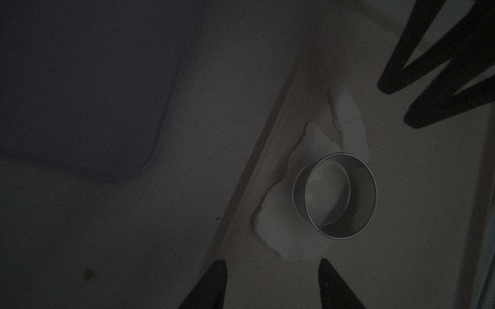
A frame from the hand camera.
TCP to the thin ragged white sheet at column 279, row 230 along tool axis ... 67 millimetres.
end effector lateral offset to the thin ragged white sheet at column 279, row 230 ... 27 millimetres to the right.
